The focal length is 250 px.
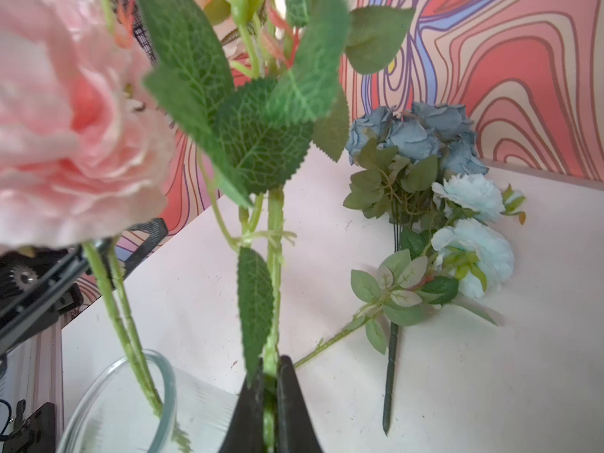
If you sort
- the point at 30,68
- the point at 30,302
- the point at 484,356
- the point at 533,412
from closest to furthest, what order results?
the point at 30,68, the point at 30,302, the point at 533,412, the point at 484,356

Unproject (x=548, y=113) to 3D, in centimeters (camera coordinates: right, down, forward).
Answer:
(33.3, -14.5, 39.3)

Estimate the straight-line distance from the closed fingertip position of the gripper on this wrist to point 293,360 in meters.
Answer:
0.241

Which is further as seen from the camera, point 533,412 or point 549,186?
point 549,186

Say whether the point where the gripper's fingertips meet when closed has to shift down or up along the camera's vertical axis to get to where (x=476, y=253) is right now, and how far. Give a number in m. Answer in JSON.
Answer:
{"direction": "up", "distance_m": 0.024}

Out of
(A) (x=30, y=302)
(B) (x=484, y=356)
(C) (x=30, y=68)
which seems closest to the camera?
(C) (x=30, y=68)

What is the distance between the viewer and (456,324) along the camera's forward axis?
30.0cm

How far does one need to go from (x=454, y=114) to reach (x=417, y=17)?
0.176m

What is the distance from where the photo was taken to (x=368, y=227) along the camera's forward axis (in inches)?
16.48

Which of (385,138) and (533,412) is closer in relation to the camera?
(533,412)

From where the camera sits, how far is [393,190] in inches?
15.19

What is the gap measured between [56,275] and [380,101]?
1.933 ft

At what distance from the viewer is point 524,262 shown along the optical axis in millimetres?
330

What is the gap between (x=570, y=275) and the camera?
310 mm

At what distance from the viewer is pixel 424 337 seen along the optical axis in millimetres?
299

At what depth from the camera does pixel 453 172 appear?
37.0 cm

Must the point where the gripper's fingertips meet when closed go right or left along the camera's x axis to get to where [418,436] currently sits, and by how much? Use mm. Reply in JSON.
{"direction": "right", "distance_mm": 118}

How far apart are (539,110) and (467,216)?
0.220m

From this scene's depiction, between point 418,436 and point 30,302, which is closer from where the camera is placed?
point 30,302

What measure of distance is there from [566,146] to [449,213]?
206 mm

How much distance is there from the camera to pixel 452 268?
1.023ft

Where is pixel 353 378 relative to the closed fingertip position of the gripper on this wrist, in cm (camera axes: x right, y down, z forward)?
(6.7, 10.5, 19.3)

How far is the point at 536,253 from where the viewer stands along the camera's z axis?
1.096 feet

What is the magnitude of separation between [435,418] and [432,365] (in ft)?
0.144

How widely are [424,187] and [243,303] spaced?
0.353 m

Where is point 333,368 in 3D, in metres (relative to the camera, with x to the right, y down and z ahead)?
(0.033, 0.152, 0.297)

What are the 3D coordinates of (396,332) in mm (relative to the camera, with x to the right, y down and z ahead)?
(101, 110, 294)
